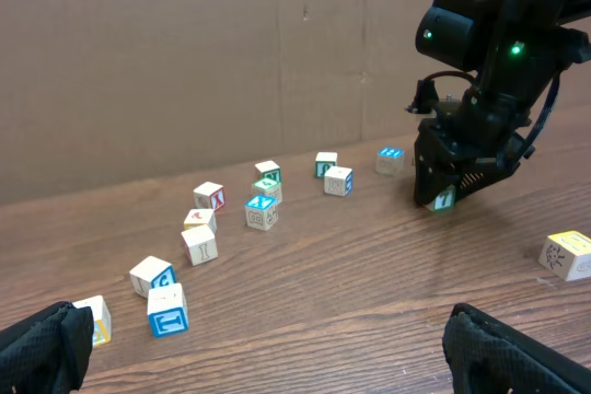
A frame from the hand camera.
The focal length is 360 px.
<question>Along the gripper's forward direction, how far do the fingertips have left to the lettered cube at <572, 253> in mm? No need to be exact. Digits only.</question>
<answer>184</answer>
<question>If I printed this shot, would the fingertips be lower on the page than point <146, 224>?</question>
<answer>yes</answer>
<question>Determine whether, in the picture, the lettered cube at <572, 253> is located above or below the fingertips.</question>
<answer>above</answer>
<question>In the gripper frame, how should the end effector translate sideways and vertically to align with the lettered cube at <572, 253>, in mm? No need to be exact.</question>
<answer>278 to the right and 106 down</answer>
